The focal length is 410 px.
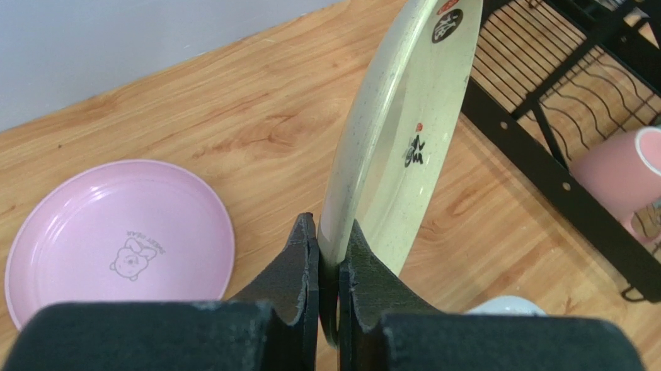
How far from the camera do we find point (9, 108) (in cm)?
42.6

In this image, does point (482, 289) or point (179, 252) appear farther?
point (482, 289)

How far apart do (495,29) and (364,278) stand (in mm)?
633

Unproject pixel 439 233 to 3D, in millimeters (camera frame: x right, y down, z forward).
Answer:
(123, 54, 465)

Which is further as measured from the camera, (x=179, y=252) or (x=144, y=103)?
(x=144, y=103)

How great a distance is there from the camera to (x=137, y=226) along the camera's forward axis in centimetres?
41.5

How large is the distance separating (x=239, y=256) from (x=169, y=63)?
0.261m

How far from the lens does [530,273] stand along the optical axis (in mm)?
459

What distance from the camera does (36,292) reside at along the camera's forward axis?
370mm

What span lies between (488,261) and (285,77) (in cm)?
33.2

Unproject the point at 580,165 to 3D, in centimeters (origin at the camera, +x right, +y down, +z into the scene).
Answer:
(27.5, -2.3, 44.5)

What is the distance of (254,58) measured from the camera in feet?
1.748

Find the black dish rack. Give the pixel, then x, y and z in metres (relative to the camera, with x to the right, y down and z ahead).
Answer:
[539,176], at (0.239, -0.011, 0.465)

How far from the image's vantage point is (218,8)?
479 millimetres

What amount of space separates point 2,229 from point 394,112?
430 millimetres

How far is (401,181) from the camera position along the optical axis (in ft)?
0.632

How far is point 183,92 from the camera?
1.629 feet
